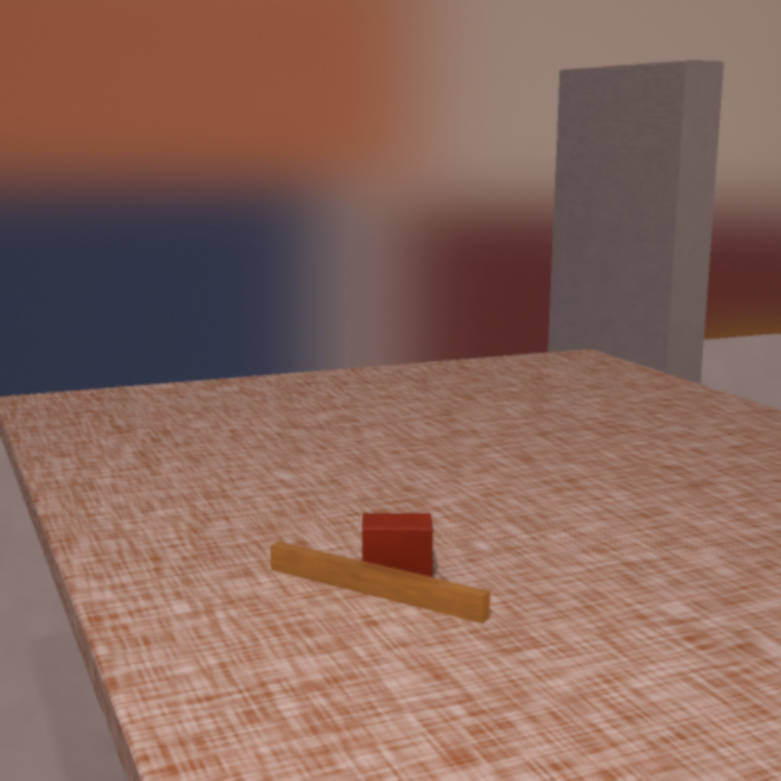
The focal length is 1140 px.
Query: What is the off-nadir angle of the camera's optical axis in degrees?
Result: approx. 77°
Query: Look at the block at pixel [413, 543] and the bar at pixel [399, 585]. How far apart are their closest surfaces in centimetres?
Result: approx. 0.6 centimetres
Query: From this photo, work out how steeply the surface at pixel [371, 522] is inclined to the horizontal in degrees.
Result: approx. 1°
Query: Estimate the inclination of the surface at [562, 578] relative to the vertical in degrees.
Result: approx. 90°
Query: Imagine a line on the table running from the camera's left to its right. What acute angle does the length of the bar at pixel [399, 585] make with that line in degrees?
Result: approx. 31°
